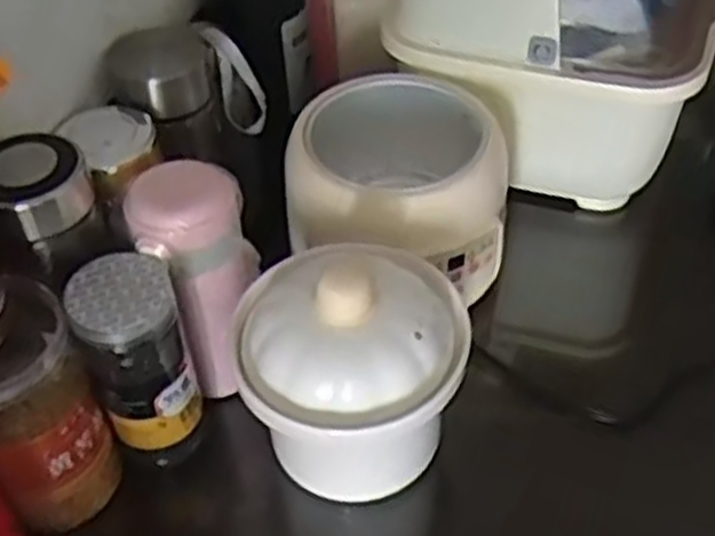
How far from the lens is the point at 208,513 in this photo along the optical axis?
671 mm

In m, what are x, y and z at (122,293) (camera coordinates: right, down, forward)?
(-0.133, 0.014, 0.525)

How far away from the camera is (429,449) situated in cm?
60.1

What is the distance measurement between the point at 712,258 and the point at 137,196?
19.20 inches

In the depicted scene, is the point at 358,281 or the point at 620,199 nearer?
the point at 358,281

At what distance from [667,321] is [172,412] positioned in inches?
18.28

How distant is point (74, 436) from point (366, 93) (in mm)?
342

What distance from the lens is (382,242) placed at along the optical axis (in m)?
0.616

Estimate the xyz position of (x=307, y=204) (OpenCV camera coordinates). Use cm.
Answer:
(-3.5, -4.4, 63.7)

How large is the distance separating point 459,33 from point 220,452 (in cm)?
35.2

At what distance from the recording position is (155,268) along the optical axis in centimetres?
53.9

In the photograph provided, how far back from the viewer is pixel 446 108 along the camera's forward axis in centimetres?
69.2

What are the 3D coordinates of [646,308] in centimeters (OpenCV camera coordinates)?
(26.0, 3.6, 81.4)

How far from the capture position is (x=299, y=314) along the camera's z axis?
20.74 inches

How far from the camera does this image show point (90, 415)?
0.558m

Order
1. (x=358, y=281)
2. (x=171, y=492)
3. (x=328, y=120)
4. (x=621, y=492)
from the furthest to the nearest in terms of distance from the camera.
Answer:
(x=328, y=120) > (x=171, y=492) > (x=621, y=492) > (x=358, y=281)

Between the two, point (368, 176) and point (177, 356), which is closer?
point (177, 356)

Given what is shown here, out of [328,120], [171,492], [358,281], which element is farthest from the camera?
[328,120]

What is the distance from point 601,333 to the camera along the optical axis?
84.8 centimetres

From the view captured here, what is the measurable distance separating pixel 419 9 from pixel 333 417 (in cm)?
32.4

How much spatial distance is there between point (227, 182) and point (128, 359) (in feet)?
0.407

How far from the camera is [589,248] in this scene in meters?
0.793

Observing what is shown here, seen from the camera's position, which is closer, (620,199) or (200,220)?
(200,220)
